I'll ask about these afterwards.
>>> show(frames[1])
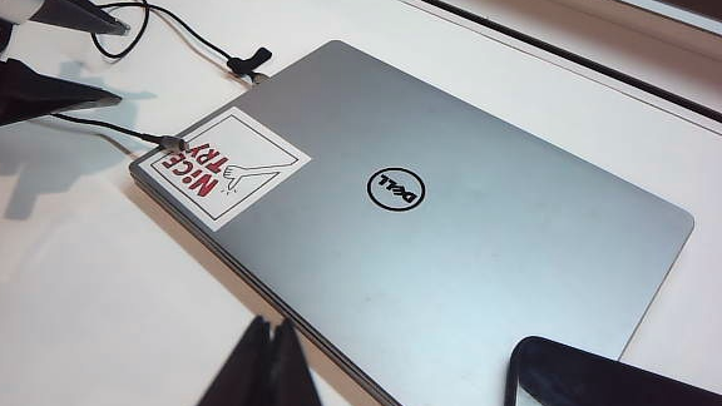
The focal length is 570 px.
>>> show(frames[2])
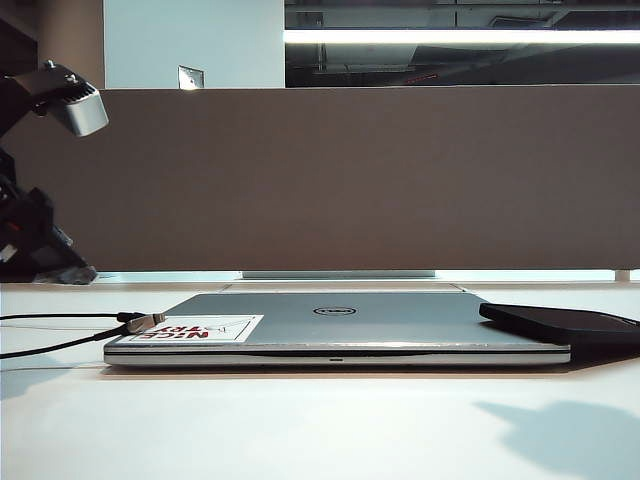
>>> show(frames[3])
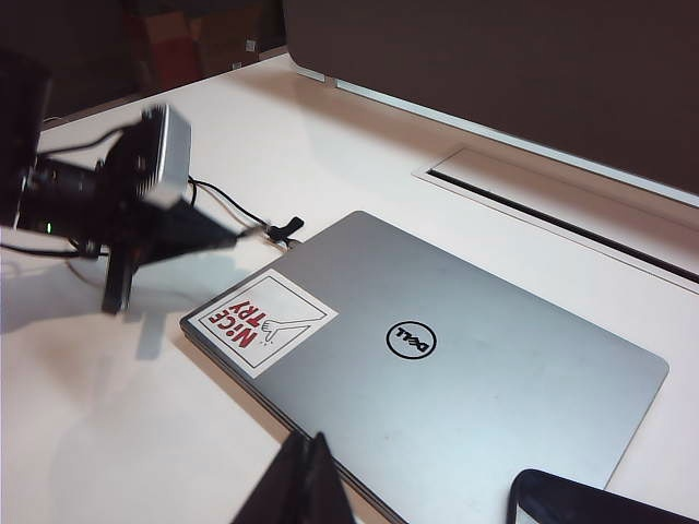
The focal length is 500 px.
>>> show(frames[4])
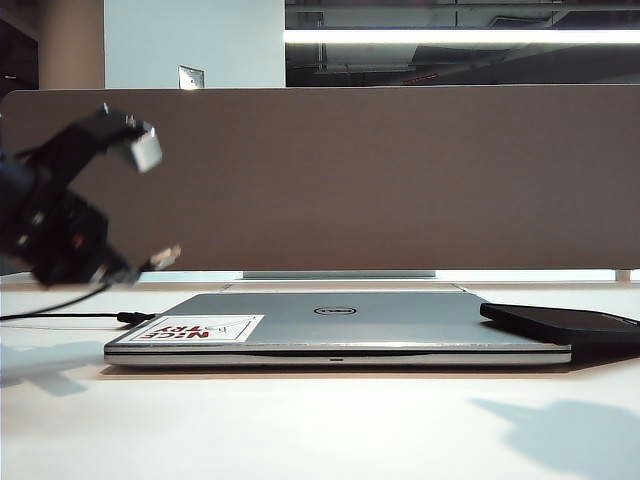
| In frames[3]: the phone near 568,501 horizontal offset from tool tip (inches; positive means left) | -5.1 |
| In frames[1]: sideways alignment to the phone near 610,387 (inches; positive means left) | -5.8 |
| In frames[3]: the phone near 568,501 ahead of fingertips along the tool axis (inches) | 4.5 |
